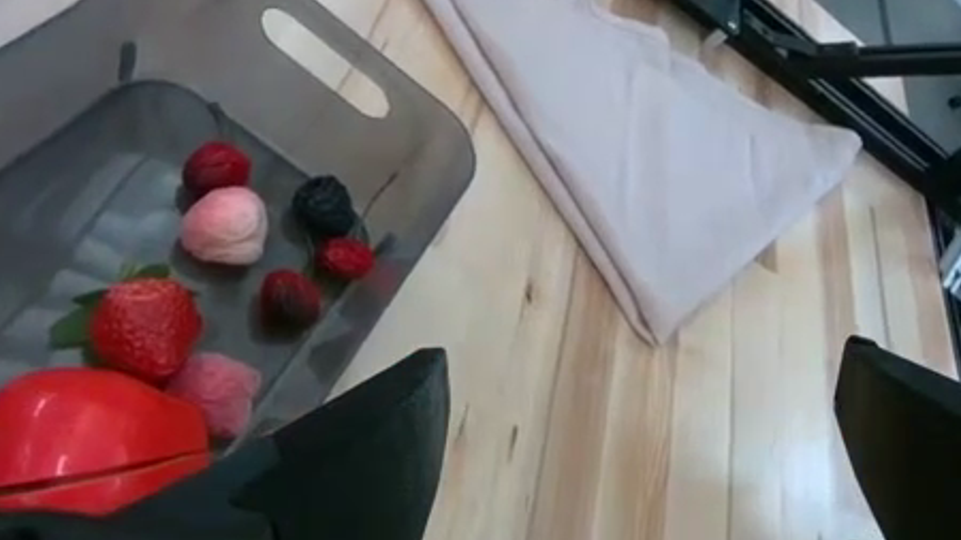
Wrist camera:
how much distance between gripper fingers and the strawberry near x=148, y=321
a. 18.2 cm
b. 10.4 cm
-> a
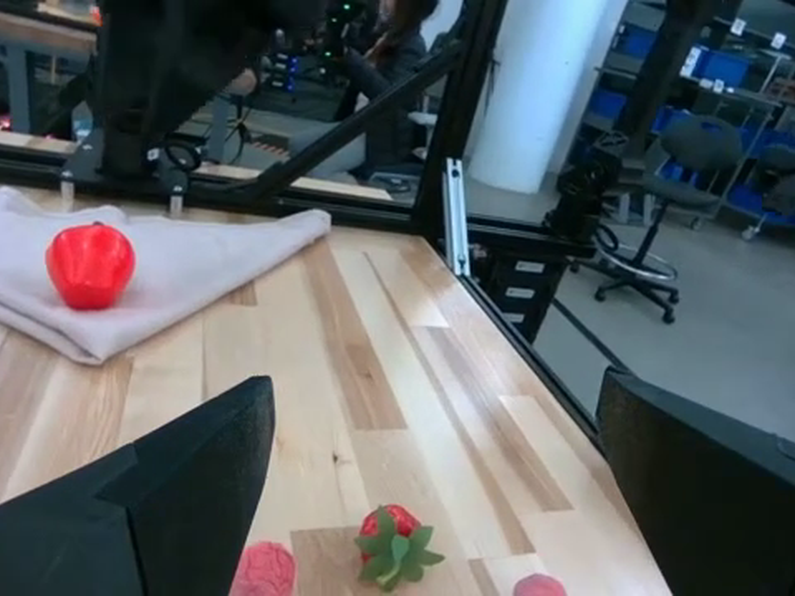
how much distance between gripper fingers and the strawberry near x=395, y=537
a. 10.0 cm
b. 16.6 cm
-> b
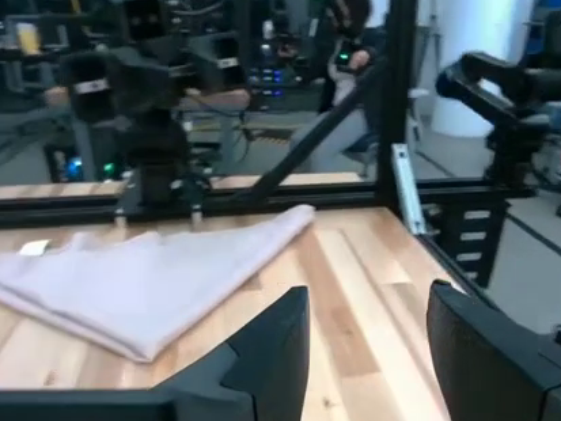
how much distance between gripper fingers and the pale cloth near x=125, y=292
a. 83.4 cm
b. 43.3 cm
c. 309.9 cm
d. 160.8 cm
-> b
